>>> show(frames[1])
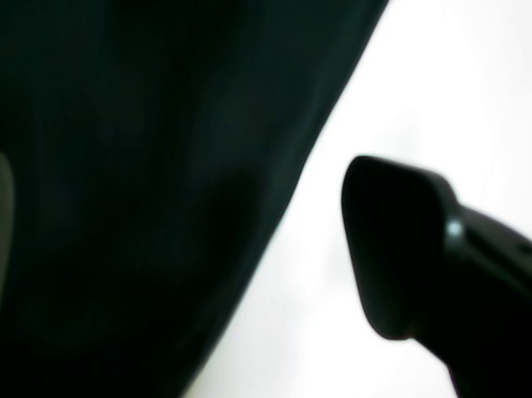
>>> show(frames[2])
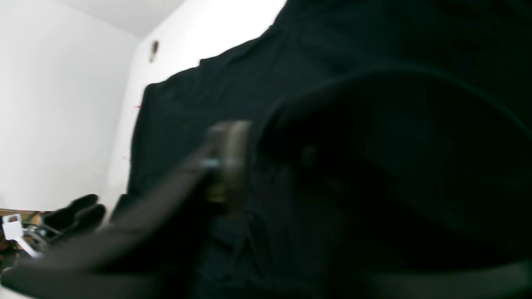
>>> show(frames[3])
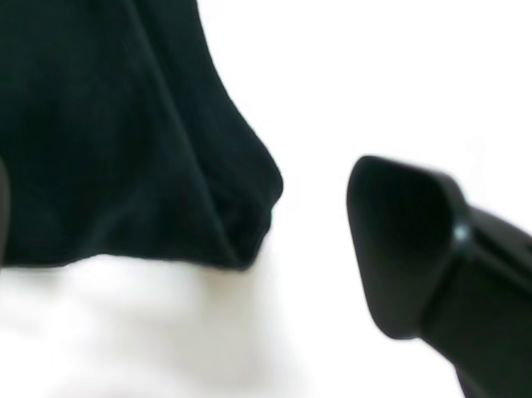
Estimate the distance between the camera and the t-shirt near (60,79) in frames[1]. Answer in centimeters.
Approximately 11.9 centimetres.
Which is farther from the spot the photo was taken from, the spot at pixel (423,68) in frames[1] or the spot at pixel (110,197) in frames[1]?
The spot at pixel (423,68) in frames[1].
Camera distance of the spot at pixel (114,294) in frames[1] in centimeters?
Approximately 12.7 centimetres.
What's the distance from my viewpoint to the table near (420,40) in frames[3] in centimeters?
Approximately 20.3 centimetres.
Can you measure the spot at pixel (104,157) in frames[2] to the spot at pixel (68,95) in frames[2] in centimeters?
Approximately 20.9 centimetres.
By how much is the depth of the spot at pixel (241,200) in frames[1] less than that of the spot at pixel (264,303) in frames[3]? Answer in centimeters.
5.2 centimetres.
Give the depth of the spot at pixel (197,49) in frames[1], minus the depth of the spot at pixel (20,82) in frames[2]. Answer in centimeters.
-49.0 centimetres.
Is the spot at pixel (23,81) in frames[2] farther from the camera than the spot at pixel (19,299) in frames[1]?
Yep.
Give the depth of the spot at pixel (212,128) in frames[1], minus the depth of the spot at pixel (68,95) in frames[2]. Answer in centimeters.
-54.2 centimetres.
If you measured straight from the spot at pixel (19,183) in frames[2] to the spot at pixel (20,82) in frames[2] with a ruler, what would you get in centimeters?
Approximately 29.2 centimetres.
